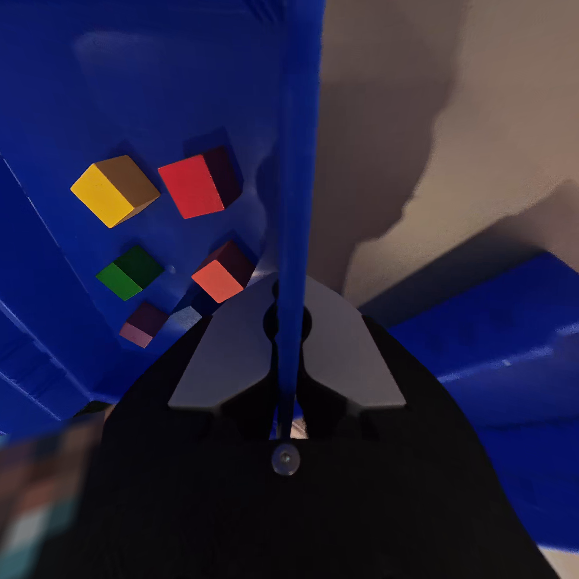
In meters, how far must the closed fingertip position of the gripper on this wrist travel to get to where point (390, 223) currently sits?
0.130

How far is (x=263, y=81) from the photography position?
105mm

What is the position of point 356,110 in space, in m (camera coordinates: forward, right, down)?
(0.185, 0.051, -0.136)

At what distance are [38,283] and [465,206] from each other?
328 millimetres

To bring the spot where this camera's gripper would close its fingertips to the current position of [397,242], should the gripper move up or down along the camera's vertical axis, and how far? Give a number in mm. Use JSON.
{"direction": "up", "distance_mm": 37}

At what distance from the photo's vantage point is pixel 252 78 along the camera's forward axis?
10.5 cm

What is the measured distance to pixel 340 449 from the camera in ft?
0.170

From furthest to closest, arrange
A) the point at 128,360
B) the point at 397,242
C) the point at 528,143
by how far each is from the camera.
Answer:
1. the point at 128,360
2. the point at 397,242
3. the point at 528,143

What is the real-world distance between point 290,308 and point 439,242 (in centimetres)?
20.3

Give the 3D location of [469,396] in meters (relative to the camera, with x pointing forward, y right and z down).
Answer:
(0.286, 0.212, 0.126)

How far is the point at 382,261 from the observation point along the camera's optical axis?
0.241 m

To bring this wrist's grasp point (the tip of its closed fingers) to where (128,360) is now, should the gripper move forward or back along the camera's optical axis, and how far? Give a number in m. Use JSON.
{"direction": "forward", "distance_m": 0.105}

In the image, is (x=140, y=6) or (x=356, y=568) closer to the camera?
(x=356, y=568)

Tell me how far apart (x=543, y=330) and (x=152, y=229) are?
0.789ft

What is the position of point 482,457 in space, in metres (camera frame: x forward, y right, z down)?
(0.054, 0.043, 0.037)

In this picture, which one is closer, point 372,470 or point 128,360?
point 372,470

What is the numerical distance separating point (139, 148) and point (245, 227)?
0.069 metres

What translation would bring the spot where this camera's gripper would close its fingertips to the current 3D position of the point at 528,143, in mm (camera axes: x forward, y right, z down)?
(14, 157, -89)

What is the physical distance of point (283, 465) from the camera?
5.2 centimetres

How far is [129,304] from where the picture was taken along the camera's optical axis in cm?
21.1

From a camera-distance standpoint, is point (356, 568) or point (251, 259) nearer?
point (356, 568)

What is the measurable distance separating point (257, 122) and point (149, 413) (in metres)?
0.123

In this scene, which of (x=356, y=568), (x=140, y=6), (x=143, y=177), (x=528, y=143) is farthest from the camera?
(x=528, y=143)

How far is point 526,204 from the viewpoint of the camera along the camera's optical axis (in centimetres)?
17.5

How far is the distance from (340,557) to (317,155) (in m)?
0.237

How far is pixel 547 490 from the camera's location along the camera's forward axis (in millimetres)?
232

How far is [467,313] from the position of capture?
19.5cm
